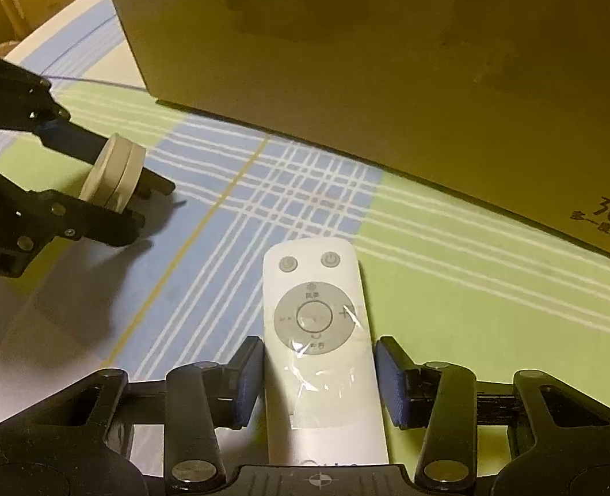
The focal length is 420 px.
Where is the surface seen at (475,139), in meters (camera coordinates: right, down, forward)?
(0.074, -0.047, 0.172)

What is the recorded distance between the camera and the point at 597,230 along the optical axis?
0.551ft

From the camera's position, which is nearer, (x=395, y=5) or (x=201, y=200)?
(x=395, y=5)

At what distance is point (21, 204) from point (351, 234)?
0.148m

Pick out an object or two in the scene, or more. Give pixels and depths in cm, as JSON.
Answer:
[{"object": "plaid tablecloth", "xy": [465, 249], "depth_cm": 19.1}, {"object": "long open cardboard box", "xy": [407, 36], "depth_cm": 14.8}, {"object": "white remote control", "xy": [318, 352], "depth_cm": 13.7}]

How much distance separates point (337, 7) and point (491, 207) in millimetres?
122

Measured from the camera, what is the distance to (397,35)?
15.1cm

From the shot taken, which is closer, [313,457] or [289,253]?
[313,457]

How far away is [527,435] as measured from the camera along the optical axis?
6.6 centimetres

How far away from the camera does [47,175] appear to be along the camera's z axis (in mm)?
255

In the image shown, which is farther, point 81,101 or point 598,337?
point 81,101

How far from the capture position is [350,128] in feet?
0.686

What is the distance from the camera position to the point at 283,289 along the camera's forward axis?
0.154 metres

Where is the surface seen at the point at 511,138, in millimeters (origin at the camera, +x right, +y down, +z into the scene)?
(86, -46, 160)

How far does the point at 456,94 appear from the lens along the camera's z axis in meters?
0.159

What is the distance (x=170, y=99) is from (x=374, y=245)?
179 millimetres

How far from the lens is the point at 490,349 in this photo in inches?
6.34

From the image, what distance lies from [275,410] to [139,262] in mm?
116
